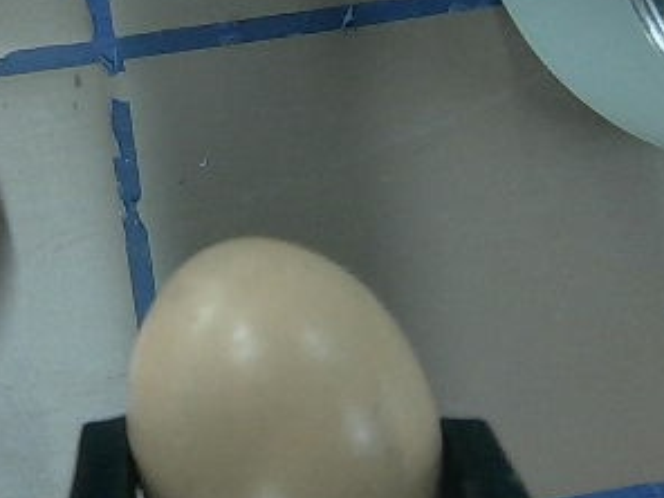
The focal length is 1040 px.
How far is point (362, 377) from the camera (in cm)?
13.9
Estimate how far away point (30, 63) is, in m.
0.445
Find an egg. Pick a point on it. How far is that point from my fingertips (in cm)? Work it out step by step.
Where the fingertips would meet: at (283, 485), depth ≈ 16.0 cm
Egg: at (283, 436), depth ≈ 13.4 cm
Forward = object depth - fingertip depth = 13.4 - 16.0 = -2.6 cm
Right of the fingertips ≈ -0.2 cm
Down from the fingertips ≈ -1.6 cm
Distance = sqrt(forward^2 + right^2 + down^2) = sqrt((-2.6)^2 + (-0.2)^2 + (-1.6)^2) = 3.1 cm
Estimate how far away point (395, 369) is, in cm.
14.3
